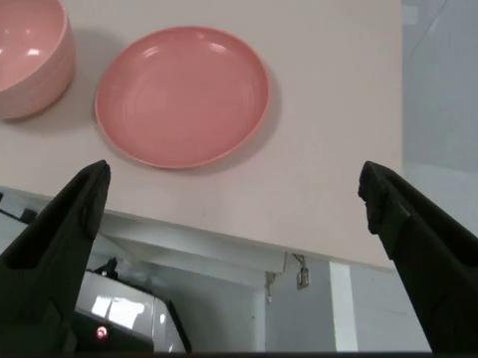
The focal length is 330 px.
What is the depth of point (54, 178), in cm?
30.7
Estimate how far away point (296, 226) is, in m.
0.269
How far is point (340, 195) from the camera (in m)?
0.276
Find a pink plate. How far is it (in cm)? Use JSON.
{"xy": [181, 100], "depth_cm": 33.6}
